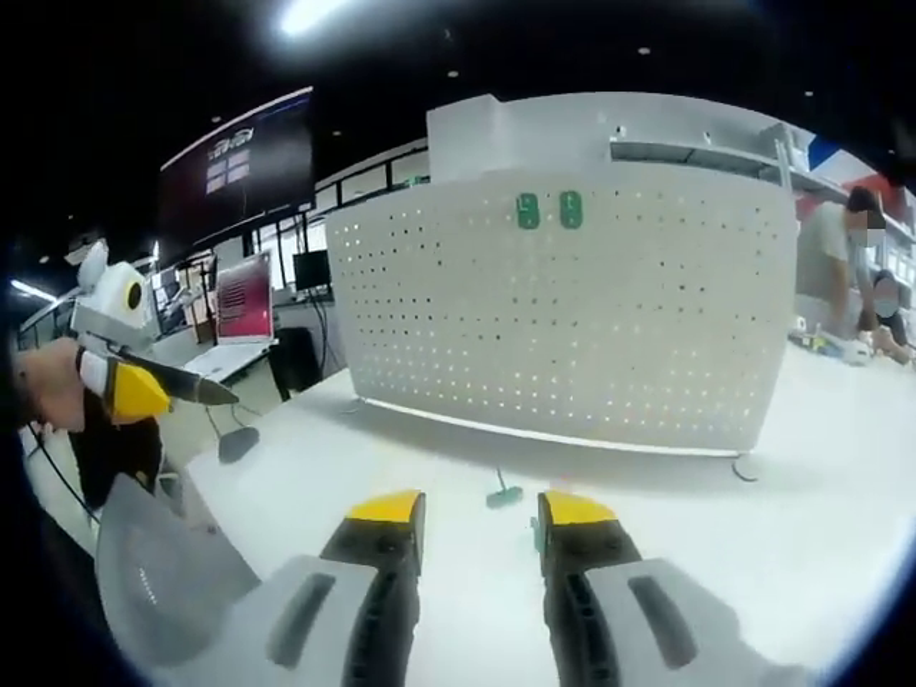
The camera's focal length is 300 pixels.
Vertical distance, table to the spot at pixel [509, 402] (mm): 58
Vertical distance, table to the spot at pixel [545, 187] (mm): 345
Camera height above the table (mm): 279
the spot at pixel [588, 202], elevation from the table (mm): 325
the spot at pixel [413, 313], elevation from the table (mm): 188
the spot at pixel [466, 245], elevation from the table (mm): 281
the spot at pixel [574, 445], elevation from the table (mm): 0
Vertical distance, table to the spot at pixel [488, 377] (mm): 95
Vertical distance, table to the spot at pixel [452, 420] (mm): 0
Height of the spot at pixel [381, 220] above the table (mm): 338
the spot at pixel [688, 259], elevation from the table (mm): 265
